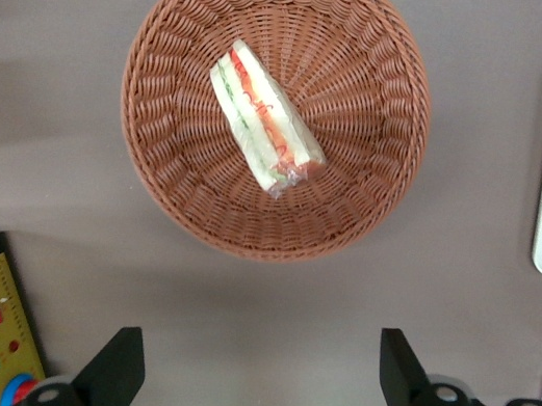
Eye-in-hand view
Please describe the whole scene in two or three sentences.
A round woven basket containing a sandwich in clear wrapping rests on a plain grey surface, seen from above. Two black gripper fingers enter from the bottom of the view. Part of a yellow object with red and blue details is visible at the lower left, and the edge of a white object appears at the right.

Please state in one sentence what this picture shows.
The picture shows a wrapped sandwich lying in a round, reddish-brown wicker basket on a grey surface, with black gripper parts at the lower edge.

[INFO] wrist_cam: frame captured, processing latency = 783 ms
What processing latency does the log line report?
The log line reports a processing latency of 783 ms.

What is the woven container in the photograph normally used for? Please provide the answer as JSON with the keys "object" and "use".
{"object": "wicker basket", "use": "holding, serving or carrying items such as food"}

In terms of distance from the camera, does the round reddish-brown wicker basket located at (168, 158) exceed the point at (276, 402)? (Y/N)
N

